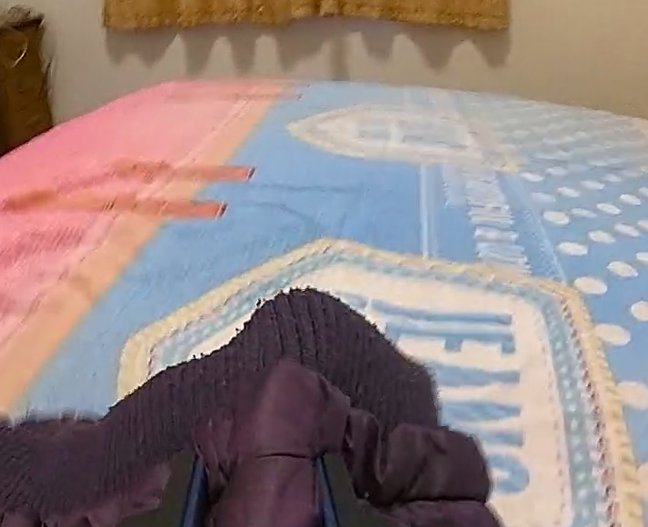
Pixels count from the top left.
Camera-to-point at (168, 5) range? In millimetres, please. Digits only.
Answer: 1848
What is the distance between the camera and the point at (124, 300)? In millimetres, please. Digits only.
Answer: 423
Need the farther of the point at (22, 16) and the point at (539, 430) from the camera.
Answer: point at (22, 16)
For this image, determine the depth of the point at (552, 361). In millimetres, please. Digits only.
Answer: 376
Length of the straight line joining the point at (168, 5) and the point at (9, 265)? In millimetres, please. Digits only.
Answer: 1701
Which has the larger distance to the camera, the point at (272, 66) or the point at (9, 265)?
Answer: point at (272, 66)
